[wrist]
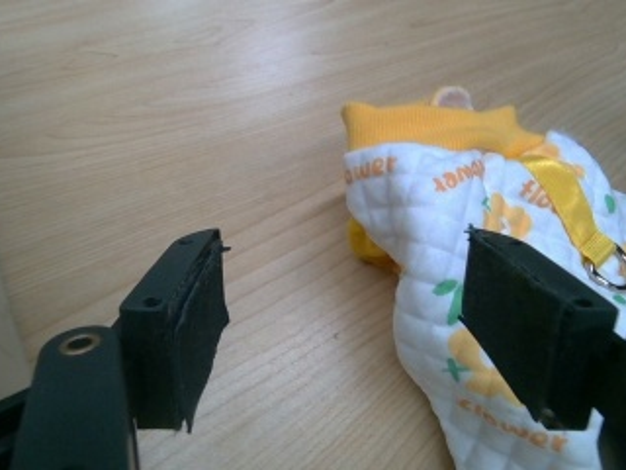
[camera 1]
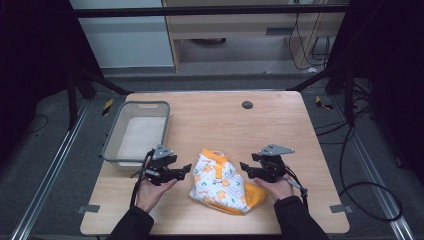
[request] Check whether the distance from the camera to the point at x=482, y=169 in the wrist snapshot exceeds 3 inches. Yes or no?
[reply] Yes.
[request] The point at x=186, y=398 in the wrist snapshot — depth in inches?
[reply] 2.8
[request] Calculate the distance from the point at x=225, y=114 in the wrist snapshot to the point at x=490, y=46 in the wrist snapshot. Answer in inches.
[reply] 8.5
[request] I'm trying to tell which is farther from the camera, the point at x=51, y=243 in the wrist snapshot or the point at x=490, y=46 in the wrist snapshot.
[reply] point at x=490, y=46 in the wrist snapshot
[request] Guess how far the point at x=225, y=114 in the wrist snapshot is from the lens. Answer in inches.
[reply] 9.5
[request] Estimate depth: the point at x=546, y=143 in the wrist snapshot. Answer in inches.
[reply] 7.3
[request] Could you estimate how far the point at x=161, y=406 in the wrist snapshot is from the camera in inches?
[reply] 2.7
